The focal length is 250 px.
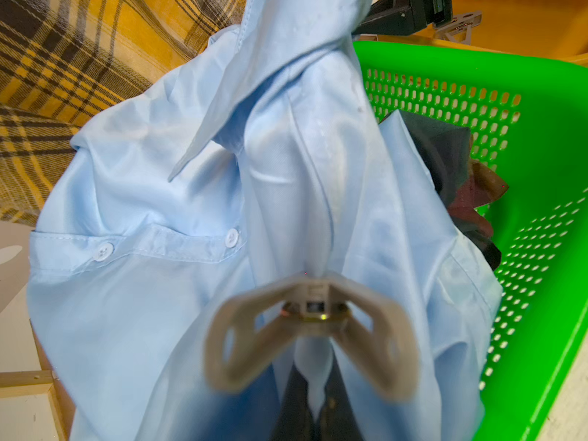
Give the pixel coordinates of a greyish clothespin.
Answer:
[312,329]

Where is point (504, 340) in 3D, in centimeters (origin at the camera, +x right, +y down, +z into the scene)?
(10.3, 5.5, 11.6)

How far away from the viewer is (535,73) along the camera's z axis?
0.499ft

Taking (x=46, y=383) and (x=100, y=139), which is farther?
(x=46, y=383)

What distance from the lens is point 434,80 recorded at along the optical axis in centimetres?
19.6

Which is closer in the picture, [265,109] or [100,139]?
[265,109]

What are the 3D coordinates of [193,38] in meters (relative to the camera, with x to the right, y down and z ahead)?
(-0.140, -0.240, 0.352)

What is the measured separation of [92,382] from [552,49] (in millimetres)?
469

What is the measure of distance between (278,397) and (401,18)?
0.26m

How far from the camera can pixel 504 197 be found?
0.679 feet

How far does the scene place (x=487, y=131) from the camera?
19.1 centimetres

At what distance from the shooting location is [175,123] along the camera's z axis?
0.20m

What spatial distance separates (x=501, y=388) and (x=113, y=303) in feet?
0.65

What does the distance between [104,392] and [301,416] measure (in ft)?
0.37

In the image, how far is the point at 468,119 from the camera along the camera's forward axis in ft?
0.64

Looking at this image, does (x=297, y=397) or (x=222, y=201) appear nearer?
(x=297, y=397)

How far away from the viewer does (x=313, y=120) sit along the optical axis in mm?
90

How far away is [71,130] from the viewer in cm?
18.2
